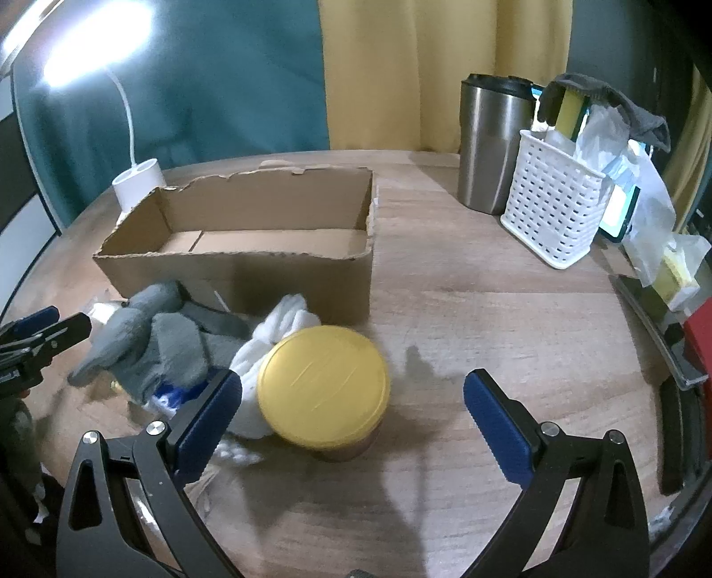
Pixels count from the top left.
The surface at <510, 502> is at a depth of 0.11 m.
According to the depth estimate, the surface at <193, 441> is 0.06 m from the camera.
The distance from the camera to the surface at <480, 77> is 0.21 m.
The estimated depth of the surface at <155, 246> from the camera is 0.25 m.
